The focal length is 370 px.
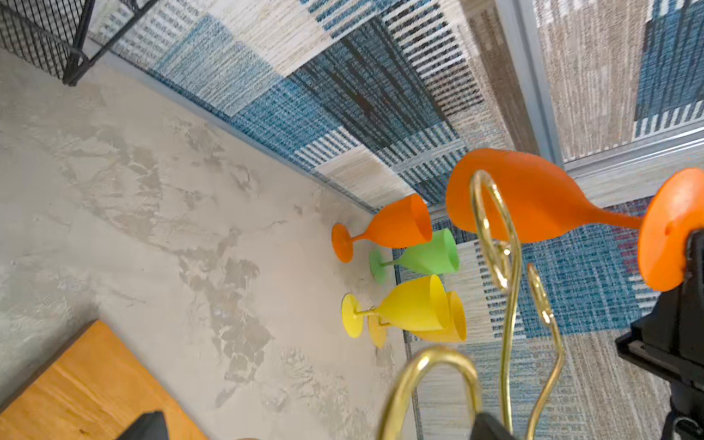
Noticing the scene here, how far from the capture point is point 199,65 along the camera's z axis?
45.4cm

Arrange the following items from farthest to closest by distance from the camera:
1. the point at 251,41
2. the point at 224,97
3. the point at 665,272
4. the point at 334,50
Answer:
the point at 224,97
the point at 334,50
the point at 251,41
the point at 665,272

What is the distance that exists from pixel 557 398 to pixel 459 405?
0.620ft

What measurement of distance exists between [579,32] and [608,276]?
0.456m

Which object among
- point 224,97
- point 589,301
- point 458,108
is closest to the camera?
point 224,97

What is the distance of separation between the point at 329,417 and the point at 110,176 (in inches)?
17.18

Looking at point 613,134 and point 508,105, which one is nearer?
point 508,105

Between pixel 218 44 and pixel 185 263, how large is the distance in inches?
9.82

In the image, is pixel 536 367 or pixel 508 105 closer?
pixel 508 105

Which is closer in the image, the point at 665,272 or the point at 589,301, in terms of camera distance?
the point at 665,272

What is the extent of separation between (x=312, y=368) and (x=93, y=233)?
35.1 centimetres

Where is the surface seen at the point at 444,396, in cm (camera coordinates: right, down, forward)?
(20.0, 37.3, 84.8)

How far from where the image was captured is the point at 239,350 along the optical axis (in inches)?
17.09

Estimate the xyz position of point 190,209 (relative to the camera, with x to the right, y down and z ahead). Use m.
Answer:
(-0.199, -0.012, 0.426)

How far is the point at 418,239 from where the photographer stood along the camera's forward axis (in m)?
0.628

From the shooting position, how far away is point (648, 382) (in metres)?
0.683

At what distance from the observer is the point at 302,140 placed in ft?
2.058

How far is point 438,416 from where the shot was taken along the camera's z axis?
2.768 ft

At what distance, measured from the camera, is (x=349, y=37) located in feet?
1.505

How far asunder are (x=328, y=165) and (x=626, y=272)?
0.587 metres

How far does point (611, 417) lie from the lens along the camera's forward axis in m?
0.695

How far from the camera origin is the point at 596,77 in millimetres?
576

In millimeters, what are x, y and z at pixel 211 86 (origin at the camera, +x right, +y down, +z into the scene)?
(-195, -171, 486)
